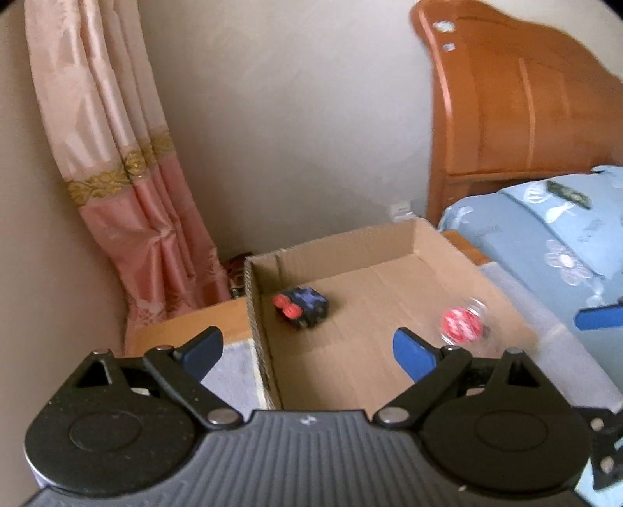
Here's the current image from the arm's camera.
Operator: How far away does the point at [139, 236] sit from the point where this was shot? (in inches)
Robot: 20.2
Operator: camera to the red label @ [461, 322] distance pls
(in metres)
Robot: 0.260
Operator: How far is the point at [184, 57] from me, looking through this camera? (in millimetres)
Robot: 572
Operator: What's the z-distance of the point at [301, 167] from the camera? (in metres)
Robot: 0.833
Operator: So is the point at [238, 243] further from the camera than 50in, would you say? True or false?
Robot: false
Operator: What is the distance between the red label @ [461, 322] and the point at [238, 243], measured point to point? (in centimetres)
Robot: 79.3
